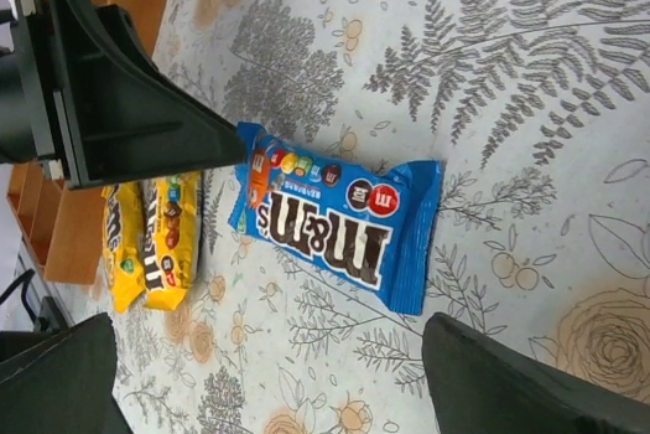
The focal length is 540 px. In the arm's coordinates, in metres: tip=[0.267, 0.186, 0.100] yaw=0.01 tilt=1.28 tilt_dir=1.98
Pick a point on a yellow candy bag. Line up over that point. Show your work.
Yellow candy bag: pixel (172, 196)
Going straight down, the gripper lands at: (468, 335)
Gap right in the image ≈ -0.205 m
Gap up in the image ≈ 0.105 m
Image right, in the arm's axes = (cos(yaw), sin(yaw)) = (cos(0.01), sin(0.01)) = (1.000, 0.010)
Image up, in the arm's axes = (-sin(yaw), cos(yaw)) = (-0.010, 1.000)
Move = gap right · image right + gap up · image up = -0.205 · (1.000, 0.010) + 0.105 · (-0.010, 1.000) = (-0.206, 0.103) m
Goal = tip + move = (0.267, 0.186) + (-0.206, 0.103) = (0.061, 0.289) m
Distance to move = √((-0.206)² + 0.103²) = 0.230 m
Lined up to begin with (within 0.02 m)? 0.230 ≥ 0.02, so no
